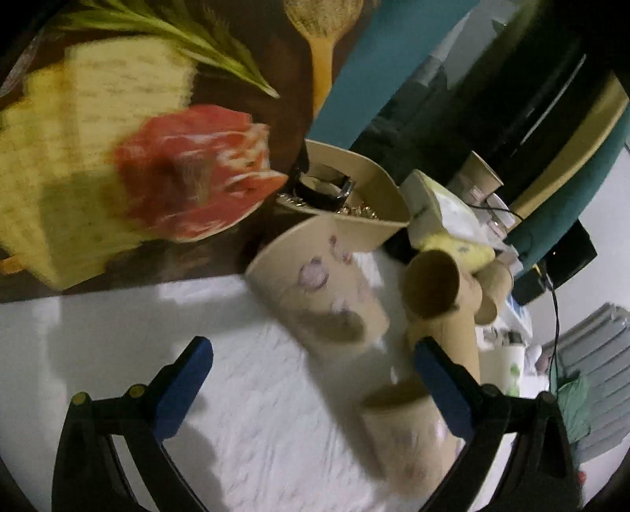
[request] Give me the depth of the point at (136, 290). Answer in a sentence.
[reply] The point at (136, 290) sits 138 mm from the camera.
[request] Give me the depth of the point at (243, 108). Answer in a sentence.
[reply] The point at (243, 108) sits 91 mm from the camera.
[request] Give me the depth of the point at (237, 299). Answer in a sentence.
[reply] The point at (237, 299) sits 172 mm from the camera.
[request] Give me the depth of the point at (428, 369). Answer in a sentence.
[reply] The point at (428, 369) sits 90 mm from the camera.
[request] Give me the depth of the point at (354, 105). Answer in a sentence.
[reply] The point at (354, 105) sits 217 mm from the camera.
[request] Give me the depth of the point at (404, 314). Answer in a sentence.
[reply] The point at (404, 314) sits 237 mm from the camera.
